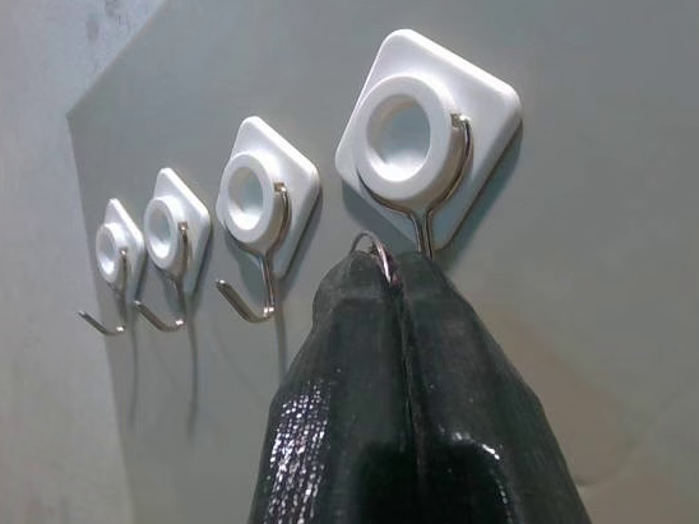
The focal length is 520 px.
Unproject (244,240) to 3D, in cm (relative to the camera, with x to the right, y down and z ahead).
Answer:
(-3.3, -0.7, 16.3)

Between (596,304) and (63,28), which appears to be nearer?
(596,304)

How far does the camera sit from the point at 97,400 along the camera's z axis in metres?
0.307

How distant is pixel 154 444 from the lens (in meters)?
0.252

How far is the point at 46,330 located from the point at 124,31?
24.1 cm

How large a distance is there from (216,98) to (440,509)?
15.4 centimetres

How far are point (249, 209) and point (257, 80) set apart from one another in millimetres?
40

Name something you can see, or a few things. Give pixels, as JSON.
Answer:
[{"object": "key ring", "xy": [374, 247]}]

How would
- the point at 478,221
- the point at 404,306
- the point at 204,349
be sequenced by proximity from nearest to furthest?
the point at 404,306 < the point at 478,221 < the point at 204,349

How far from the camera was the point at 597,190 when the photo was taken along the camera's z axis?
0.093 m

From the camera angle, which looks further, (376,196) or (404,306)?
(376,196)

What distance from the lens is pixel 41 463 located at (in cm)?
42.9

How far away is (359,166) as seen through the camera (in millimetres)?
127

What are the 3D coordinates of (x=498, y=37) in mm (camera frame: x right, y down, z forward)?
(30, -45, 102)

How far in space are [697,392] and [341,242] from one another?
0.282 ft

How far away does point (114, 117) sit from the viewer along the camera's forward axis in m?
0.240

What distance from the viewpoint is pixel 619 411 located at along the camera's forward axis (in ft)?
0.316

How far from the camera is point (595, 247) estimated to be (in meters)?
0.095
